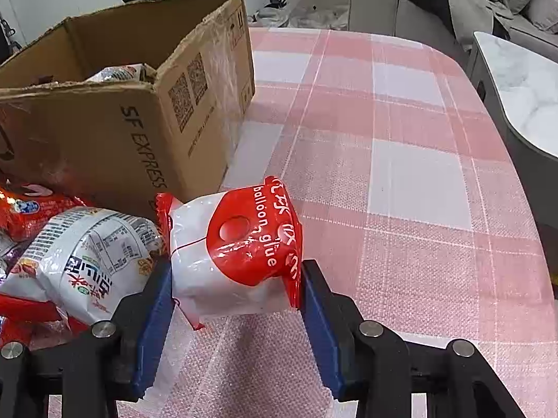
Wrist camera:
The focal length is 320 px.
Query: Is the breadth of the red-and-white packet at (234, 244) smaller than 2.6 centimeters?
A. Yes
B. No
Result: B. No
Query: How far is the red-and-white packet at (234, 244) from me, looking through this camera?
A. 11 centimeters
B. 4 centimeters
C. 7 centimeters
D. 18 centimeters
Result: A. 11 centimeters
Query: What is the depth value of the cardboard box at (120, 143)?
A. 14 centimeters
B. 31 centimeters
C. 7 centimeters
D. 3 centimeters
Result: A. 14 centimeters
